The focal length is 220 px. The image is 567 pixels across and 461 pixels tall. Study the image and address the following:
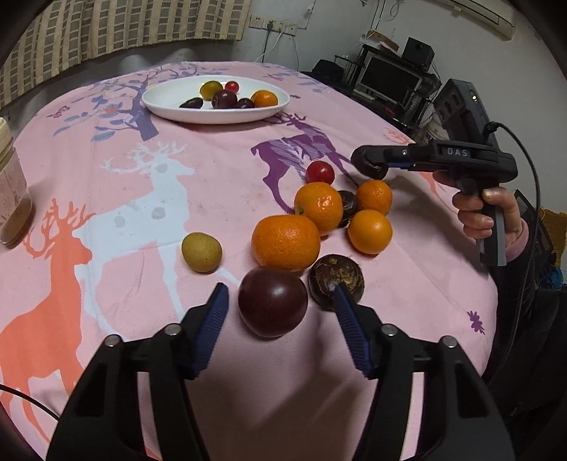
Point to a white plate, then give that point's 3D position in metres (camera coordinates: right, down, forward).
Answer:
[170,110], at (-0.139, -0.156, 0.218)

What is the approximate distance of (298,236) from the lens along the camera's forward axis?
0.13 metres

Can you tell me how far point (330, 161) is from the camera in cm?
27.4

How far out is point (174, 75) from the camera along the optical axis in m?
0.40

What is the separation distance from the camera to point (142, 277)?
125 mm

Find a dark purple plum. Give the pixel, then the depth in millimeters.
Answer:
(272,301), 103 millimeters

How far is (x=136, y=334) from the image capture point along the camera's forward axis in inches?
3.96

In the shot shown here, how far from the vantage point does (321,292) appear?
13.4 centimetres

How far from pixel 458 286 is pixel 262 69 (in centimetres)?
80.0

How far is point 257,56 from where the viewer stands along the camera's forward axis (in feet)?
3.18

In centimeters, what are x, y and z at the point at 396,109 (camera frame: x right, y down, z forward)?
(65.0, -69.7, 95.4)

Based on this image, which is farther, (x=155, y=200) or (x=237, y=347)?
(x=155, y=200)

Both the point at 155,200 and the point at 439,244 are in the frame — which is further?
the point at 439,244

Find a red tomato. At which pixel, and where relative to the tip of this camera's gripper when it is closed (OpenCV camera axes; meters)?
(320, 172), offset (0.040, -0.097, 0.082)

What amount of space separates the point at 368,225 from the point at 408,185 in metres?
0.19

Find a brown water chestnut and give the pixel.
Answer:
(336, 280)

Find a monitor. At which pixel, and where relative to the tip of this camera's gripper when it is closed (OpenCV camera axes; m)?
[388,80], offset (0.766, -1.121, 0.991)

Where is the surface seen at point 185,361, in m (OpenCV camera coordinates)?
(-0.034, 0.046, 0.064)

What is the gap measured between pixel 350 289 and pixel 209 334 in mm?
92

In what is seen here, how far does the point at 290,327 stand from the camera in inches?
4.26

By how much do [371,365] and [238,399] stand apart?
79 millimetres

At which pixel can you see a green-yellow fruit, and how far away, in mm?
[201,252], 129 mm

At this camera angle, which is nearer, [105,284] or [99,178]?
[105,284]
